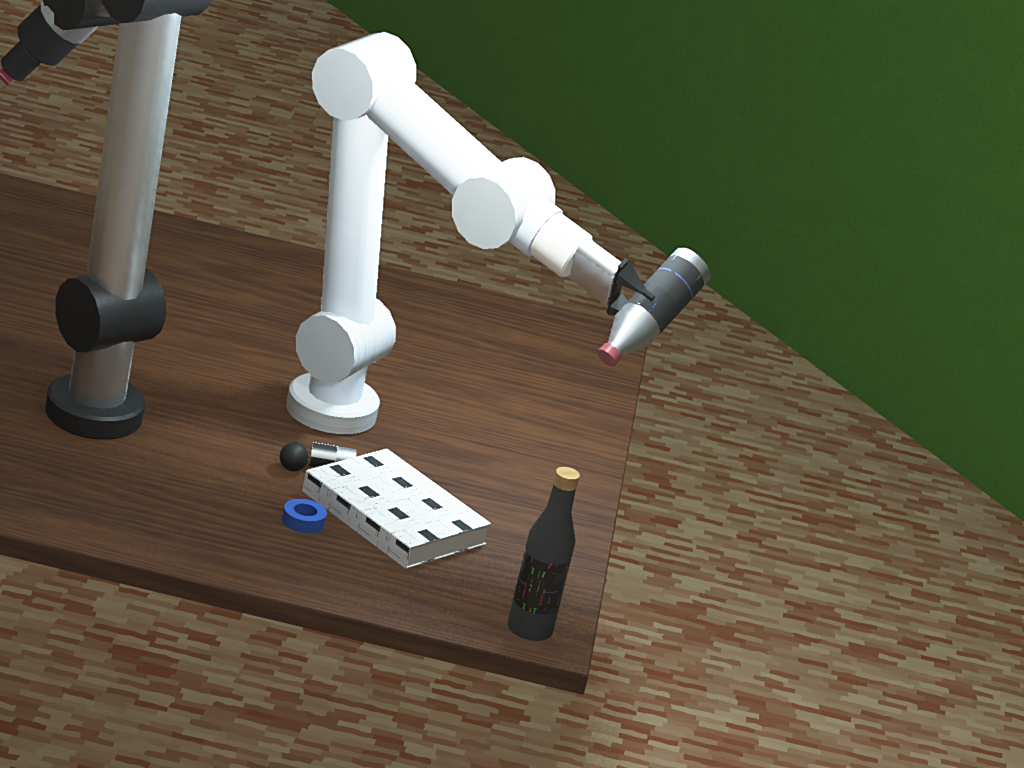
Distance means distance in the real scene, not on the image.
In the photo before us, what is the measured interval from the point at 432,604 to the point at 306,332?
508mm

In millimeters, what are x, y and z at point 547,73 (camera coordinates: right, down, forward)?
(90, -785, 7329)

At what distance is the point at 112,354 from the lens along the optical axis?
12.772 feet

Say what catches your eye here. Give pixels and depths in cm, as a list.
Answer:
- ball [294, 456]: 393.1 cm

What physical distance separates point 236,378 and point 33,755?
0.90 meters

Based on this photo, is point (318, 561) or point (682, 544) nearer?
point (318, 561)

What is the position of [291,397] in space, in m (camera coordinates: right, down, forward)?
(-0.311, 0.019, 4.085)

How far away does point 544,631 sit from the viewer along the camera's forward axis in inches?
145.38

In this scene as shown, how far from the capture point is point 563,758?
500.5cm

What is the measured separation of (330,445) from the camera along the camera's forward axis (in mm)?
3973

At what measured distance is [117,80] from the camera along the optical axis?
373.5 cm

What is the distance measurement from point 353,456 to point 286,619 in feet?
1.21

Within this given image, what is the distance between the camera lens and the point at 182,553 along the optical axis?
12.162ft

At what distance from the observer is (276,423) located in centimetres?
406.6

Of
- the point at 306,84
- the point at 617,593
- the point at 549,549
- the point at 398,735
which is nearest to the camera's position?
the point at 549,549

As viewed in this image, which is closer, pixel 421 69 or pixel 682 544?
pixel 682 544

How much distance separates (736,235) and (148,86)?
10.623ft

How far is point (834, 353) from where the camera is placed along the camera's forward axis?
21.584 ft
